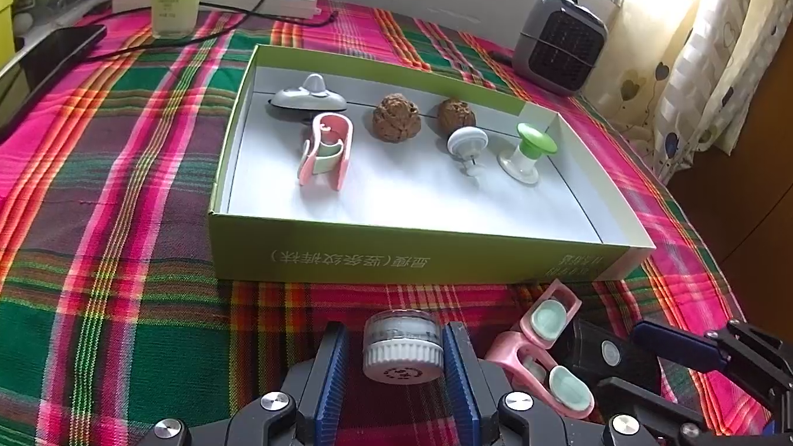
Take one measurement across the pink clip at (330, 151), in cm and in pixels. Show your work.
Actual span ≈ 2.3 cm
Edge pixels: (303, 146), (349, 155)
Span in pixels = √((349 − 303)² + (155 − 146)²) = 47 px
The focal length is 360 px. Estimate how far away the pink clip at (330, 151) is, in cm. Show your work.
Distance from the camera = focal length × actual span / span in pixels = 360 × 2.3 / 47 = 17.6 cm
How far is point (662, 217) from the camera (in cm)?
31.2
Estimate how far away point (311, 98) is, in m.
0.184
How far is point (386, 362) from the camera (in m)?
0.105
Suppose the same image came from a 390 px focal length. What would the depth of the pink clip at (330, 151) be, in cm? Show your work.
Distance from the camera = focal length × actual span / span in pixels = 390 × 2.3 / 47 = 19.1 cm
